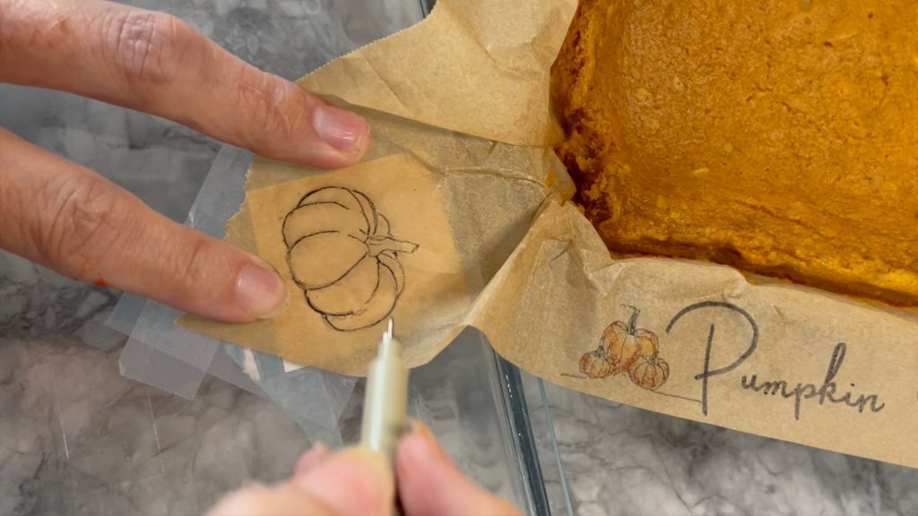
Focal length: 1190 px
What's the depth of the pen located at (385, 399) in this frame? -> approximately 21.1 centimetres
